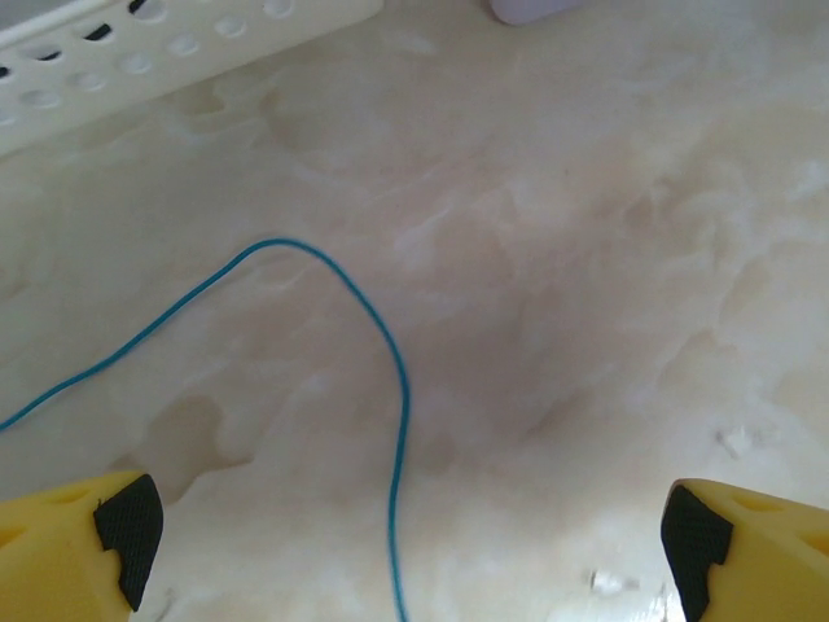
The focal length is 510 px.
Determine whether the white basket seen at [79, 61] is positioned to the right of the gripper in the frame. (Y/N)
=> N.
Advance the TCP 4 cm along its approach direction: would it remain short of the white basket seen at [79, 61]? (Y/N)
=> Y.
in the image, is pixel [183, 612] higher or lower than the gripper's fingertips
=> Lower.
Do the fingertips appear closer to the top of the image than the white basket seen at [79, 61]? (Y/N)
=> N.
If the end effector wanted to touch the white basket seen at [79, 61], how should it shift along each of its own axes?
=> Left 8.6 cm; up 7.4 cm; forward 7.7 cm.
